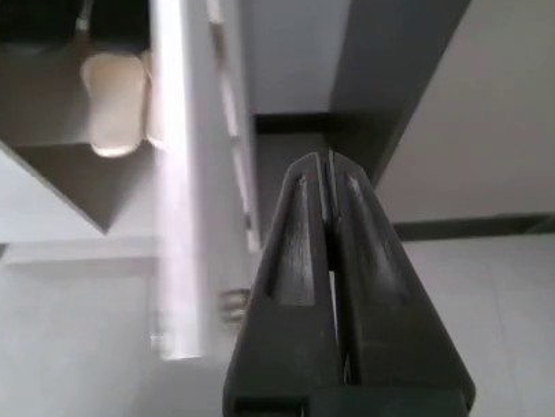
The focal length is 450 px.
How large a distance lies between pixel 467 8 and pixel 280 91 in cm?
65.1

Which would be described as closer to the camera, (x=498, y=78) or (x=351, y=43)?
(x=498, y=78)

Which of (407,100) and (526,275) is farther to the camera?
(526,275)

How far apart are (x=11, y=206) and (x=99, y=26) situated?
389 millimetres

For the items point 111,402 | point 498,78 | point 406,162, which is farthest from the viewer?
point 111,402

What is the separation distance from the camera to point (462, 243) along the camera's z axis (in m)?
1.03

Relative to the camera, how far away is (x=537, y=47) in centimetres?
41.2

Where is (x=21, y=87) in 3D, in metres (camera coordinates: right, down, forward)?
(-0.389, -0.185, 0.687)

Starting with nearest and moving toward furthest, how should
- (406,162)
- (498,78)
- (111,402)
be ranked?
1. (498,78)
2. (406,162)
3. (111,402)

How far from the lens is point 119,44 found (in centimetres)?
43.6

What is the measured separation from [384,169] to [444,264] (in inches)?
18.62

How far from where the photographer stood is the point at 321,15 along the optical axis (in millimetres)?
776

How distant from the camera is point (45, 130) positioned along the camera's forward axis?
669mm

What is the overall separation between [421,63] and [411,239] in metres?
0.60

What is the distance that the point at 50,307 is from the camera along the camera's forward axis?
0.99 meters

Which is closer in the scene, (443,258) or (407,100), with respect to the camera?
(407,100)

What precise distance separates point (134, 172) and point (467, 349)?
79.0 centimetres

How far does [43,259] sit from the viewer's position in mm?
996

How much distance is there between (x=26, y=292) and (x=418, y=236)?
86.2cm

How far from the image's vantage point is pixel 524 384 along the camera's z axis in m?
0.94

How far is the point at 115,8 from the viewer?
0.45 metres

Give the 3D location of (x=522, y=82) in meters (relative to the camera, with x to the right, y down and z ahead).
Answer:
(0.259, -0.133, 0.462)

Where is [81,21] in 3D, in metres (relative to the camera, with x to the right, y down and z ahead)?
(-0.198, -0.189, 0.453)
